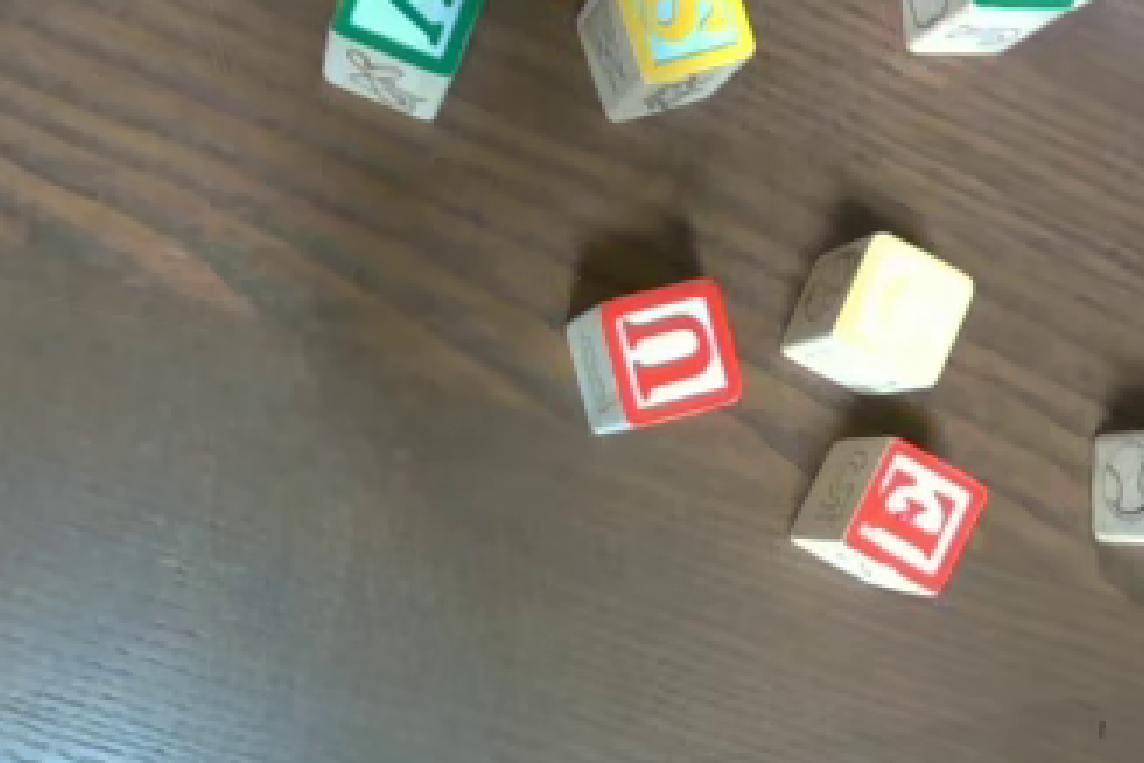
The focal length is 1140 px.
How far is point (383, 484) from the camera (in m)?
0.29
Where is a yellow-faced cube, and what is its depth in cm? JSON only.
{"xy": [879, 309], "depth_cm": 27.5}
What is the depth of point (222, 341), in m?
0.28
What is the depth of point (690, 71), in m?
0.27
